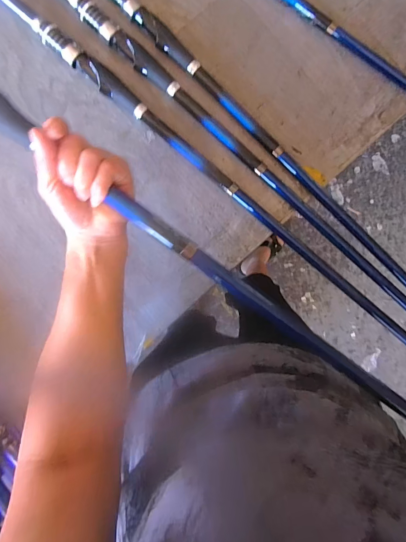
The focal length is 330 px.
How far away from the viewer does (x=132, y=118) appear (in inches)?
16.94

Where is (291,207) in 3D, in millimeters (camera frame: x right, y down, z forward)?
(131, -101, 472)

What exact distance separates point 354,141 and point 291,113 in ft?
0.349

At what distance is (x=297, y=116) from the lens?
0.455 m

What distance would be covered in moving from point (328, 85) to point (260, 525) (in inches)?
20.10

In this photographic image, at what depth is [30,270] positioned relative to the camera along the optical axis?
0.455m

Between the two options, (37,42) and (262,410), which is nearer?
(262,410)

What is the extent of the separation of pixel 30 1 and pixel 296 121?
1.338 ft

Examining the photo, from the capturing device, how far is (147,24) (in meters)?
0.394

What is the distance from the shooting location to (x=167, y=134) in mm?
428

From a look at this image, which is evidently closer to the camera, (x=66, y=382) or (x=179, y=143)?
(x=66, y=382)

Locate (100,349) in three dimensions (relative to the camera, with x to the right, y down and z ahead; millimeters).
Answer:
(-93, 64, 319)

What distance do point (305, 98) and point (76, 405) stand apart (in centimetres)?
47.5

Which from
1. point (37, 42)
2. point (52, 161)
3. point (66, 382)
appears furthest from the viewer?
point (37, 42)

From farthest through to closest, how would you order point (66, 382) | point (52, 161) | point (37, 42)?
point (37, 42), point (66, 382), point (52, 161)

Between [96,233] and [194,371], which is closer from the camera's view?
[96,233]

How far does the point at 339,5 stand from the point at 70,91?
42.8 centimetres

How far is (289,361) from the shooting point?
1.347 ft

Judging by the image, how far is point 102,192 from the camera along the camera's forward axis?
290 millimetres

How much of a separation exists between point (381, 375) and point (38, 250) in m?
1.370

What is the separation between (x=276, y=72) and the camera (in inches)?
17.30

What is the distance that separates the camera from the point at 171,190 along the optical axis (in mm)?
459

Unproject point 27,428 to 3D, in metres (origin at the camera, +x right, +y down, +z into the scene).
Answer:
(-0.146, 0.123, 0.306)
